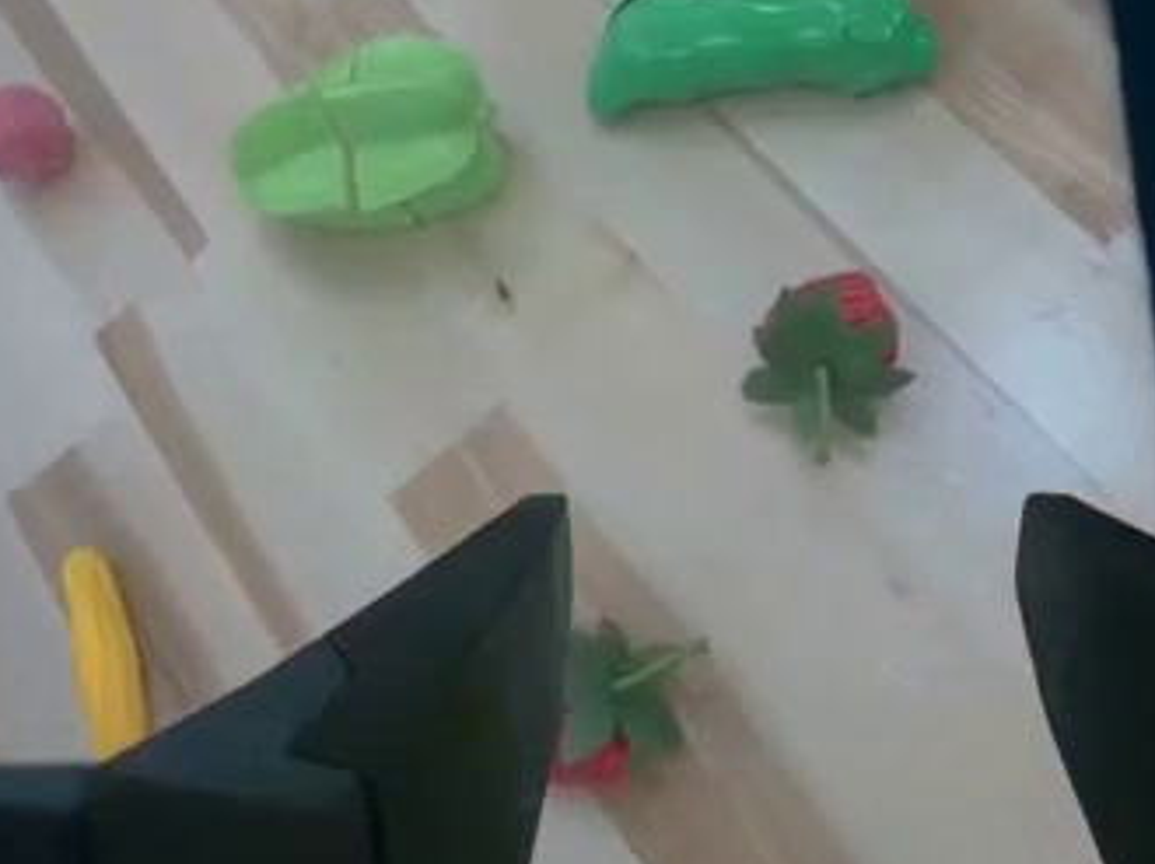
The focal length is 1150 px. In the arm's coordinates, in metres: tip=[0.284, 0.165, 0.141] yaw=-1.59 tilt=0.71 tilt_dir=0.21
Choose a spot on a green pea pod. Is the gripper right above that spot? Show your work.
Green pea pod: at (747, 43)
Going straight down, the gripper lands at: (871, 650)
Gap right in the image ≈ -0.024 m
Gap up in the image ≈ 0.151 m
Image right, in the arm's axes = (cos(yaw), sin(yaw)) = (cos(-1.59), sin(-1.59)) = (-0.019, -1.000)
Image up, in the arm's axes = (-sin(yaw), cos(yaw)) = (1.000, -0.019)
Move = gap right × image right + gap up × image up = -0.024 × (-0.019, -1.000) + 0.151 × (1.000, -0.019) = (0.151, 0.021) m
Goal = tip + move = (0.284, 0.165) + (0.151, 0.021) = (0.435, 0.186) m
Distance to move = √(0.151² + 0.021²) = 0.152 m
Lined up (within 0.02 m)? 0.152 ≥ 0.02, so no
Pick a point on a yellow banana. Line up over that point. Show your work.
Yellow banana: at (99, 648)
Going straight down, the gripper lands at: (871, 650)
Gap right in the image ≈ -0.190 m
Gap up in the image ≈ 0.000 m
Image right, in the arm's axes = (cos(yaw), sin(yaw)) = (cos(-1.59), sin(-1.59)) = (-0.019, -1.000)
Image up, in the arm's axes = (-sin(yaw), cos(yaw)) = (1.000, -0.019)
Move = gap right × image right + gap up × image up = -0.190 × (-0.019, -1.000) + 0.000 × (1.000, -0.019) = (0.004, 0.190) m
Goal = tip + move = (0.284, 0.165) + (0.004, 0.190) = (0.288, 0.355) m
Distance to move = √(0.004² + 0.190²) = 0.190 m
Lined up before the move (within 0.02 m)? 0.190 ≥ 0.02, so no
